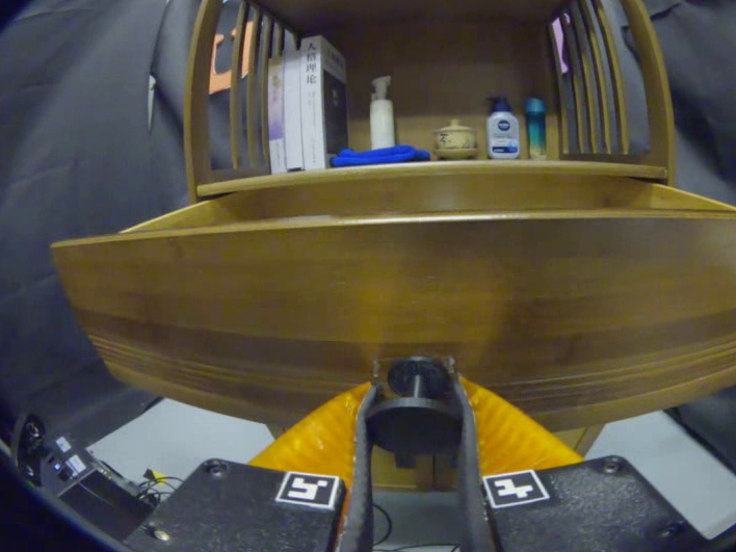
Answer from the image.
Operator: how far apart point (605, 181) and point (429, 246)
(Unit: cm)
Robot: 29.8 centimeters.
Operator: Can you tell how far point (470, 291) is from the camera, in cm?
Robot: 13.0 centimeters.
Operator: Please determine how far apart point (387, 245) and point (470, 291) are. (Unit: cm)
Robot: 3.9 centimeters.
